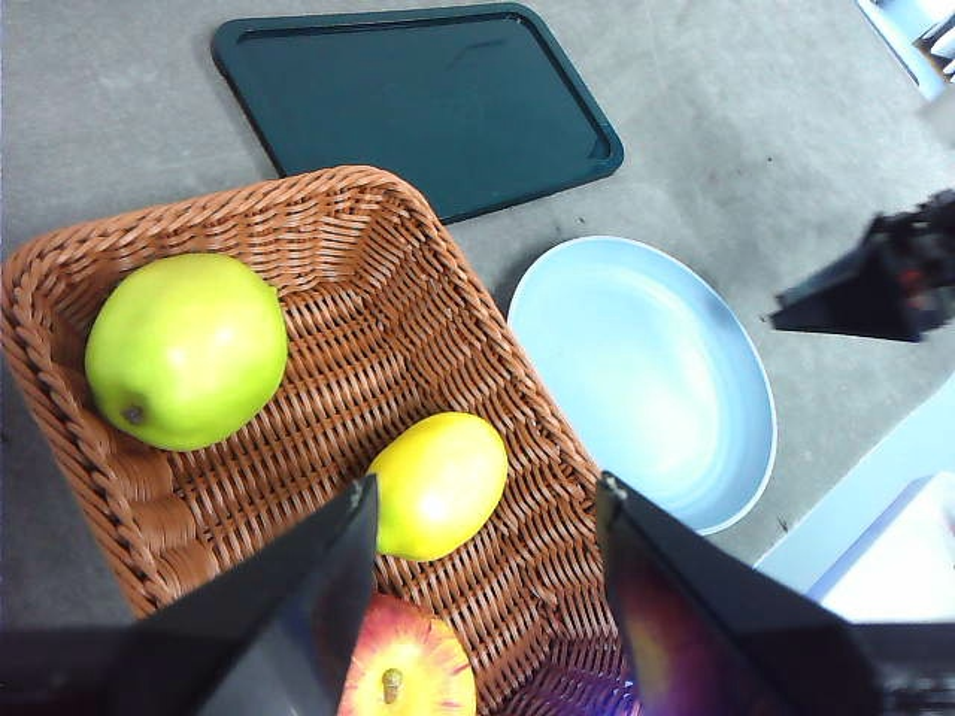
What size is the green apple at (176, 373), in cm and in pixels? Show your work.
Physical size ≈ 7.9 cm
Endpoints: (143, 440), (234, 259)
Size in pixels = √((234 - 143)² + (440 - 259)²) = 203 px
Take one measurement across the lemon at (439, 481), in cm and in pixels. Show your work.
Physical size ≈ 6.1 cm
Endpoints: (432, 415), (448, 554)
Size in pixels = √((448 - 432)² + (554 - 415)²) = 140 px
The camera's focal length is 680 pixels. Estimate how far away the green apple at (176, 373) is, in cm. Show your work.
Distance = focal length × physical size / size in pixels = 680 × 7.9 / 203 = 26.5 cm
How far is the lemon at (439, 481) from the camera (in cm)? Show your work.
Distance = focal length × physical size / size in pixels = 680 × 6.1 / 140 = 29.6 cm
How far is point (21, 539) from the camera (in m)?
0.273
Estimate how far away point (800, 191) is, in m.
0.628
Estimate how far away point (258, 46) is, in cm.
42.1
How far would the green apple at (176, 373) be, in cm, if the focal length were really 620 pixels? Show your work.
Distance = focal length × physical size / size in pixels = 620 × 7.9 / 203 = 24.1 cm
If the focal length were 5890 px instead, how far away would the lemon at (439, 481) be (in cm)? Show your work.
Distance = focal length × physical size / size in pixels = 5890 × 6.1 / 140 = 256.6 cm
